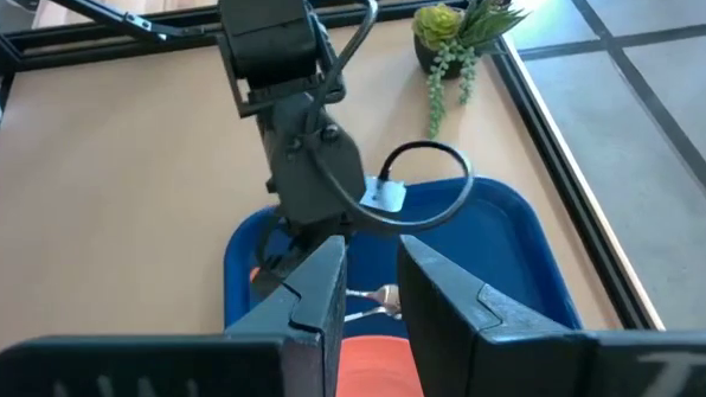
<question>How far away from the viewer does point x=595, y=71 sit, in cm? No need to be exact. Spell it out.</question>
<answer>one hundred ninety-six centimetres</answer>
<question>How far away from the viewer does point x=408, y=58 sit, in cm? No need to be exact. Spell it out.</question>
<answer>sixty-two centimetres</answer>
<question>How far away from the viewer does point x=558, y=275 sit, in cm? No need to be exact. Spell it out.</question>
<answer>forty-three centimetres</answer>
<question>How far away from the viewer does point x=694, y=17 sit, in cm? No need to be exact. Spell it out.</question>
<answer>two hundred fifteen centimetres</answer>
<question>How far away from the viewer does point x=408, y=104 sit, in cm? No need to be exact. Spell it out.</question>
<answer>fifty-eight centimetres</answer>
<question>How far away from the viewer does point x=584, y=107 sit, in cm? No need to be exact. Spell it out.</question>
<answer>one hundred eighty-five centimetres</answer>
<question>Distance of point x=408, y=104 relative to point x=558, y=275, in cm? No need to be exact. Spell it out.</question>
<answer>thirty-one centimetres</answer>
